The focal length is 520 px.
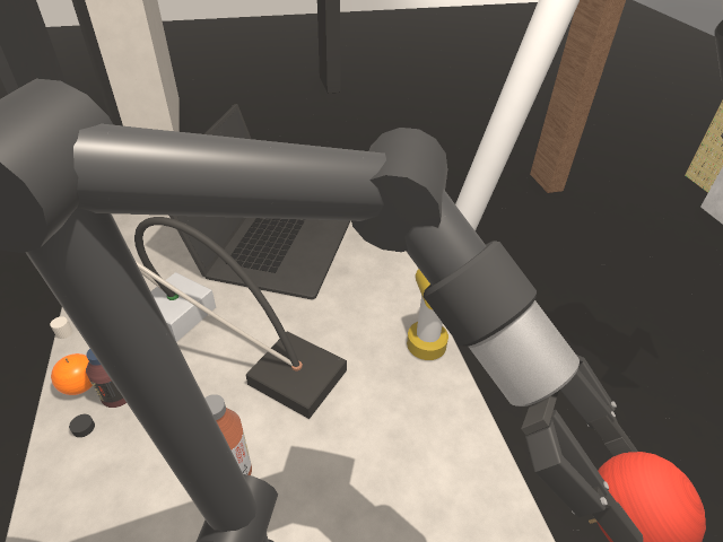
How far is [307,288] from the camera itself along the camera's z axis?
103.6cm

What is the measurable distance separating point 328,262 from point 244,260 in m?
0.18

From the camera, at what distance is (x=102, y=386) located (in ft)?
2.62

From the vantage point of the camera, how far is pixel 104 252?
294 mm

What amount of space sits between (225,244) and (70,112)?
875 mm

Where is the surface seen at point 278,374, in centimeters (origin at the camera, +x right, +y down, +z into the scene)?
(-13.6, 17.0, 85.4)

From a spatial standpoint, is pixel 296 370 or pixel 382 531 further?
pixel 296 370

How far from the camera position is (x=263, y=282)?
41.17 inches

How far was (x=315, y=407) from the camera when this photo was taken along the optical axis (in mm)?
833

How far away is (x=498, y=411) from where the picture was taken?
171.5cm

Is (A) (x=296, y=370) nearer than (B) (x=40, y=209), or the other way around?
(B) (x=40, y=209)

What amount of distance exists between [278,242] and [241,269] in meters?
0.34

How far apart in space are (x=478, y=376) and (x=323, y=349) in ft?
3.49

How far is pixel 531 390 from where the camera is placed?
1.143 feet

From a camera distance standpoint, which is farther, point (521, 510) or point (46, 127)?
point (521, 510)

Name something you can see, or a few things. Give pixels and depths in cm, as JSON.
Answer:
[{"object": "cap", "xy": [61, 328], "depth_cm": 92.6}]

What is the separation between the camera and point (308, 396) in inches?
32.41

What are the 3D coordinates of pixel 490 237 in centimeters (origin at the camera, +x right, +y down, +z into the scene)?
(59.9, -15.4, 241.0)
